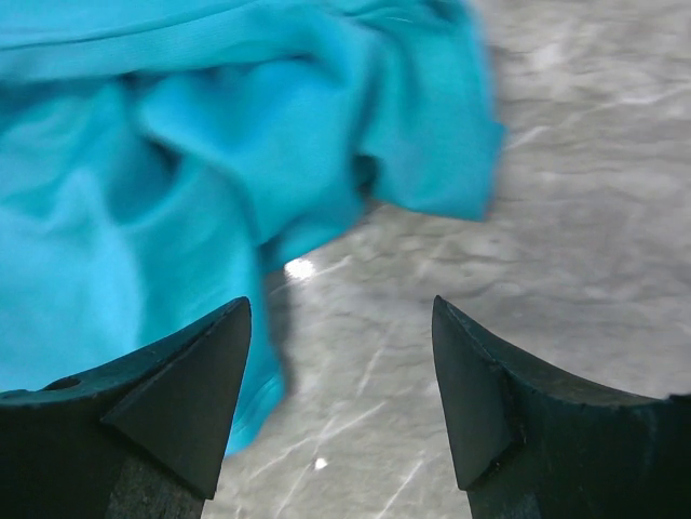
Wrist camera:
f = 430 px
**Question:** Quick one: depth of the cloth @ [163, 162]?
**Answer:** Its depth is about 18.8 cm.

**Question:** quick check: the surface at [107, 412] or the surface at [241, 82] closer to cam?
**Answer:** It looks like the surface at [107, 412] is nearer.

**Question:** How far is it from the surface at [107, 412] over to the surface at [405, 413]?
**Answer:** Best guess: 18.3 cm.

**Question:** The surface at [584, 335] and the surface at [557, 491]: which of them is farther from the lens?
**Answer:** The surface at [584, 335] is deeper.

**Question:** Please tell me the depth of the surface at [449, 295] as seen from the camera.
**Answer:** Depth: 20.8 cm.

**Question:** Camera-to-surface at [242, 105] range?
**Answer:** It's about 17.6 cm away.

